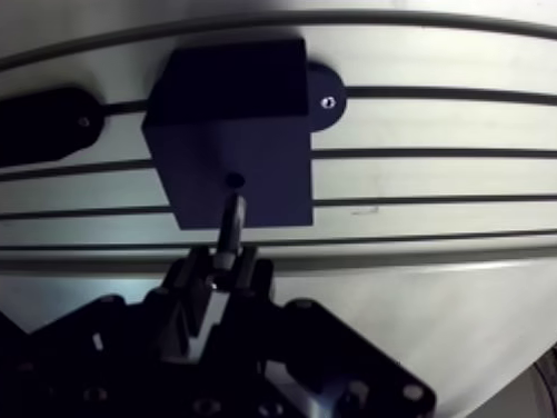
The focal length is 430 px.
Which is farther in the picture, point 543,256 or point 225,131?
point 543,256

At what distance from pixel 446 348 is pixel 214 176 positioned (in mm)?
451

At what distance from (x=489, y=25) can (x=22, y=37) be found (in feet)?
0.900

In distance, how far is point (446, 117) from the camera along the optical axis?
25.4 centimetres

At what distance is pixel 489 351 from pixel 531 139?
0.394 m

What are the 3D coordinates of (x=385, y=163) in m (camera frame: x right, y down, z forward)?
(0.074, -0.031, 0.289)

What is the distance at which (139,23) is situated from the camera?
0.209 m

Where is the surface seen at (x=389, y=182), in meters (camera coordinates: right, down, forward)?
(0.080, -0.019, 0.302)

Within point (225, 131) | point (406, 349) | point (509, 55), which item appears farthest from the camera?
point (406, 349)

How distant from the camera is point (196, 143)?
0.611ft

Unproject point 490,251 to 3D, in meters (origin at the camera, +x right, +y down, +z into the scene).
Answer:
(0.201, 0.040, 0.367)

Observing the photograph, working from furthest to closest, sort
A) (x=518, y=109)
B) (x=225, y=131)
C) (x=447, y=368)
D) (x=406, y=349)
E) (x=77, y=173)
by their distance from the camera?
(x=447, y=368) → (x=406, y=349) → (x=77, y=173) → (x=518, y=109) → (x=225, y=131)

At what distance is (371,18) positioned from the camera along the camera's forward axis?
8.24 inches

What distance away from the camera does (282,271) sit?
14.92 inches

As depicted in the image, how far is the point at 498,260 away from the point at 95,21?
38.1 centimetres

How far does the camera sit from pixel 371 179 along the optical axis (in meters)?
0.301

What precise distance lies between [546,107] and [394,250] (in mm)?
184

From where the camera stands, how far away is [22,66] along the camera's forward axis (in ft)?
0.740

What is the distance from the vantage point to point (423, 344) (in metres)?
0.504

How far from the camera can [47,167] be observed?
0.976ft

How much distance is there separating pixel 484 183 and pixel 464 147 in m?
0.047

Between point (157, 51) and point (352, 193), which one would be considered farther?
point (352, 193)

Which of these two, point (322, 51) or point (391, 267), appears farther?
point (391, 267)
